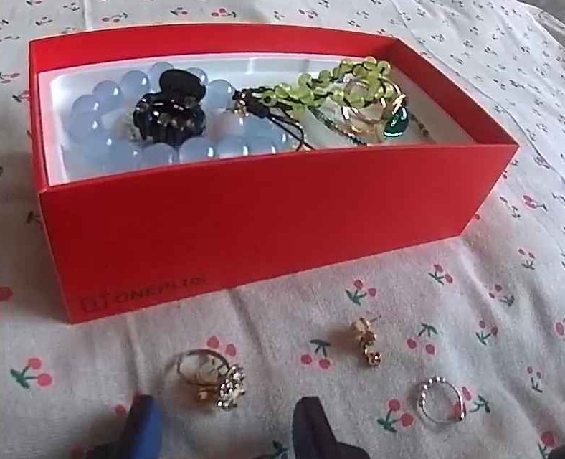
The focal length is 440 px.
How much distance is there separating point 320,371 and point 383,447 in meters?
0.032

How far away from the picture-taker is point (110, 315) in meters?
0.129

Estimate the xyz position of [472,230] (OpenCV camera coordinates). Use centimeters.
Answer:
(9.5, -0.2, 20.6)

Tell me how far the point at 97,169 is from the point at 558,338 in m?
0.196

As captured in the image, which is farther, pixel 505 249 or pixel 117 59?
pixel 505 249

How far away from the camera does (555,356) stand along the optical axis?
16.1cm

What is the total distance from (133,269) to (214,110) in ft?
0.202

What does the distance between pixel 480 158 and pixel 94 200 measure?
13.8 cm

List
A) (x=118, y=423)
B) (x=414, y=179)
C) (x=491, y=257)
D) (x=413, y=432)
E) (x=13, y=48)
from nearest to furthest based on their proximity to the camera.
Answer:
(x=118, y=423), (x=413, y=432), (x=414, y=179), (x=491, y=257), (x=13, y=48)

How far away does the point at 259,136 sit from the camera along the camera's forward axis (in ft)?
0.466

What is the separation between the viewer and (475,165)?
0.162 metres

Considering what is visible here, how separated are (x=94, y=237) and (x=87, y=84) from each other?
0.248ft

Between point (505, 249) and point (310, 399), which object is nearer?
point (310, 399)

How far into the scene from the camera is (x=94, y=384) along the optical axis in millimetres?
111

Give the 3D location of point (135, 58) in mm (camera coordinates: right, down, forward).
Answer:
(-57, -71, 163)

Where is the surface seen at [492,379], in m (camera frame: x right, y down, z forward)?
(0.081, 0.053, 0.147)

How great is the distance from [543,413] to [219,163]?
5.87 inches

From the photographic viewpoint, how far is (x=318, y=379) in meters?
0.133

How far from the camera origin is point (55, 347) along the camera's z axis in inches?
4.51

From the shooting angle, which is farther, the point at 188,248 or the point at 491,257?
the point at 491,257

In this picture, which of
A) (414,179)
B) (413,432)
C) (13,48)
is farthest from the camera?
(13,48)

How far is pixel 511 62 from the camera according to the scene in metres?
0.442

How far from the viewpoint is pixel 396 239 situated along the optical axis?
176mm
